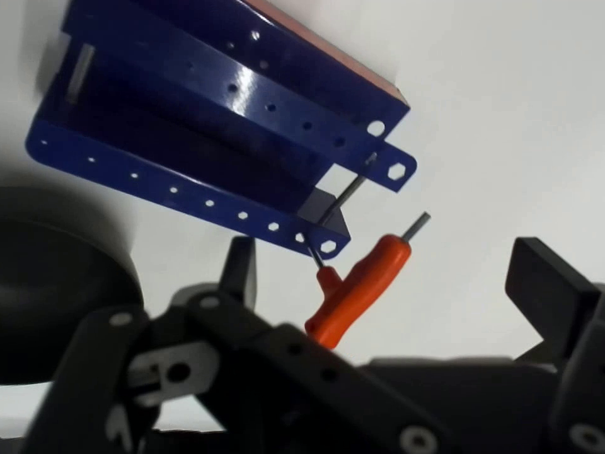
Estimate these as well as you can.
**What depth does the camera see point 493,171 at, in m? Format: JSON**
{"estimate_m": 0.39}

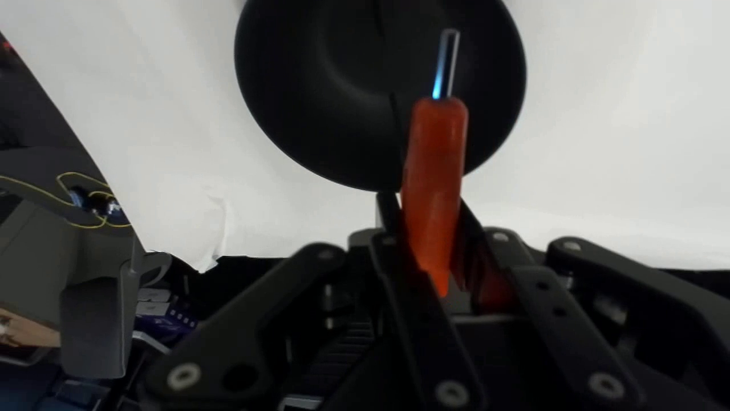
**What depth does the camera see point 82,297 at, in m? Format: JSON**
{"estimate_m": 0.66}

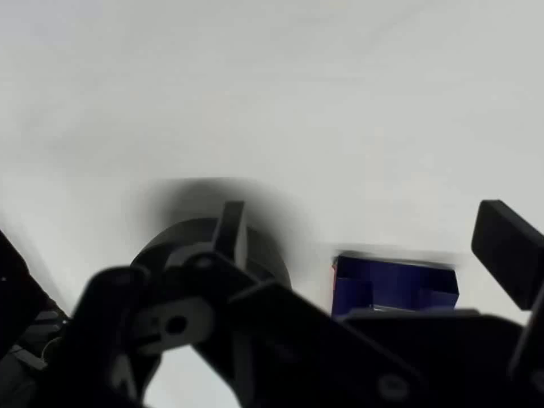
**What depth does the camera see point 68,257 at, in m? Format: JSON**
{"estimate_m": 0.52}

